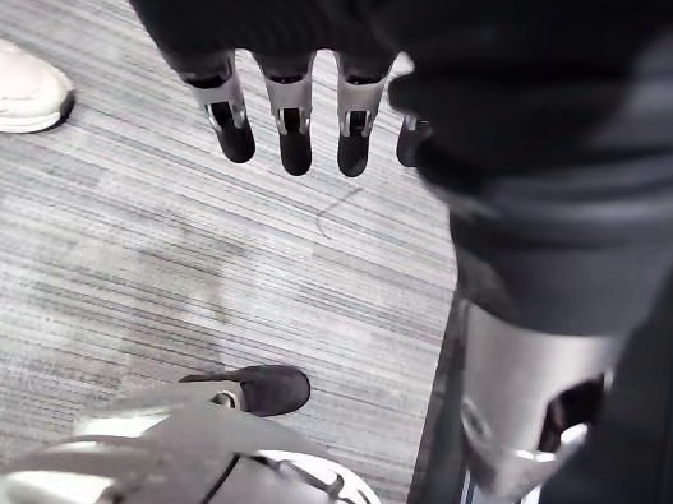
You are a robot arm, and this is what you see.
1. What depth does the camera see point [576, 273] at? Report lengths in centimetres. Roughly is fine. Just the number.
6
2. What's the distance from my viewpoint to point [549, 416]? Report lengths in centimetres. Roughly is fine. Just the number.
8
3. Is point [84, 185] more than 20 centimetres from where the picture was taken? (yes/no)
Yes
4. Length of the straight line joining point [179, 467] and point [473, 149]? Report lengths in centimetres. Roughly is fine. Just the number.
20
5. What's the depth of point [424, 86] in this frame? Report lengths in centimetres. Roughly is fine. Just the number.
6
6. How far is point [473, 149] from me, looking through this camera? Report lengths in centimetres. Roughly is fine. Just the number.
6
